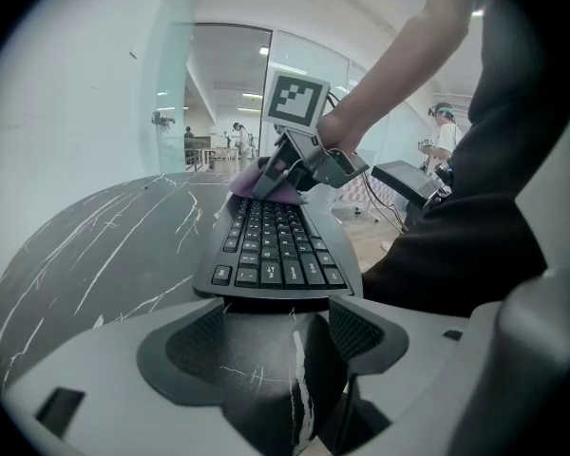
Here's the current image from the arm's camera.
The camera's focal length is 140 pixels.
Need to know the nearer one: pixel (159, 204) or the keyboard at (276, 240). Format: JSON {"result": "keyboard at (276, 240)"}
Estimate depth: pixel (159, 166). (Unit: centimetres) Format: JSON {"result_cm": 65.4}
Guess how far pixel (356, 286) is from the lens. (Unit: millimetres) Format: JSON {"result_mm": 123}
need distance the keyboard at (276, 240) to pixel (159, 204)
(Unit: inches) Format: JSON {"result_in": 10.9}
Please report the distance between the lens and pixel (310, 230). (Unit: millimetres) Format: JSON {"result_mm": 189}
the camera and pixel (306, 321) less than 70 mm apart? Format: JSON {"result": false}
